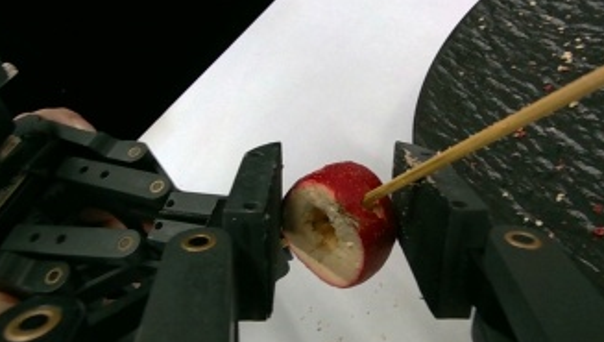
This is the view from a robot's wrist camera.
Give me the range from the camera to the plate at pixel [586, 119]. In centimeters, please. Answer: Looks like 14.8 cm.
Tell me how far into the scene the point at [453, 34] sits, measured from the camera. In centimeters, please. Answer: I'd estimate 20.1 cm.
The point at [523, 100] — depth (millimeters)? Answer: The depth is 168 mm.
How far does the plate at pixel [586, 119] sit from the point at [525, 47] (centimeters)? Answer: About 4.9 cm, straight-line.
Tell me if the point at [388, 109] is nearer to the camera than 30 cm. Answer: yes
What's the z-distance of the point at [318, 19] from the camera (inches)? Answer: I'd estimate 14.4 in.
